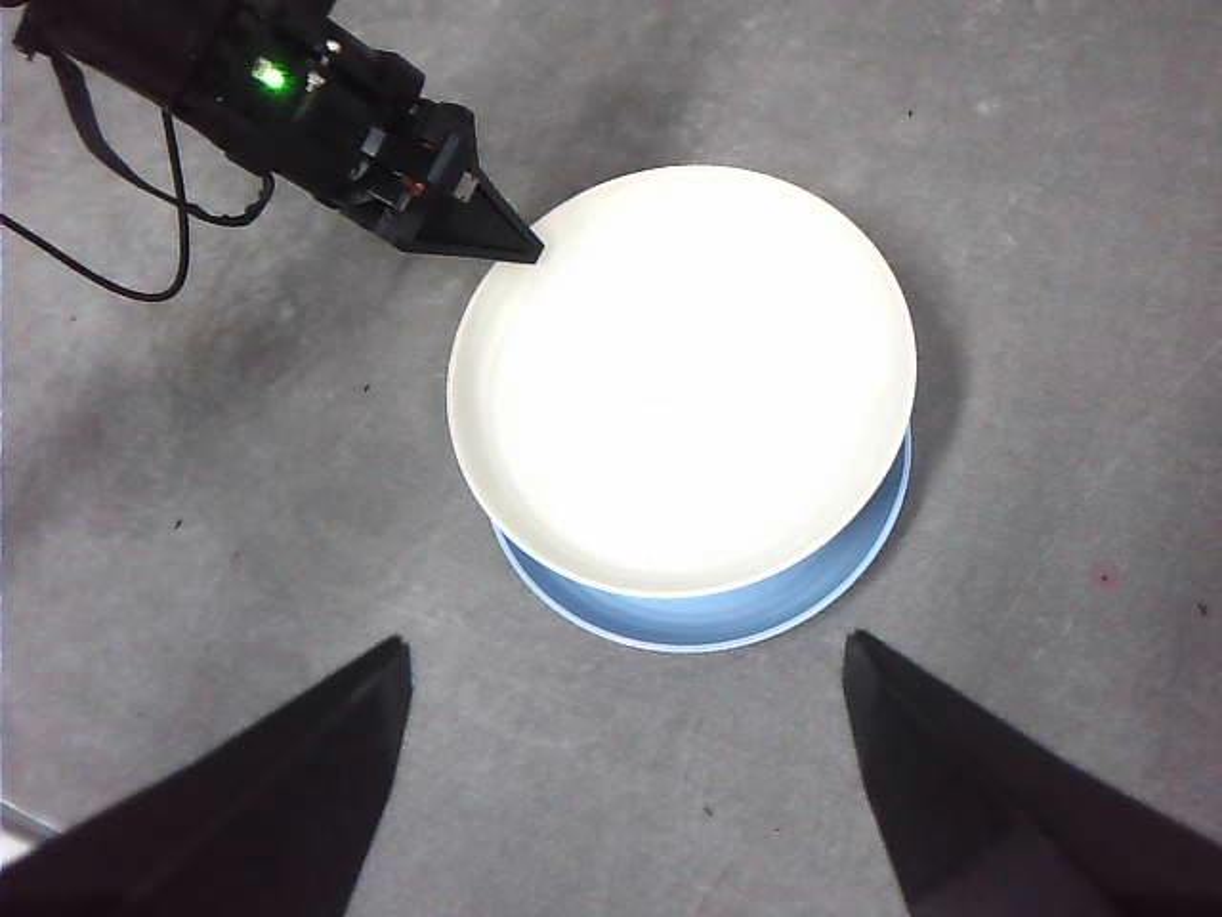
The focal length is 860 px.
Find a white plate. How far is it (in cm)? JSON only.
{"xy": [680, 392], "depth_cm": 40.8}
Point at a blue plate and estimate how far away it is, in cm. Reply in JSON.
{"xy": [745, 616], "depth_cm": 37.3}
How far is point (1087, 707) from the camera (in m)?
0.35
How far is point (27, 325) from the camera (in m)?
0.55
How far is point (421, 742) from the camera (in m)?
0.39
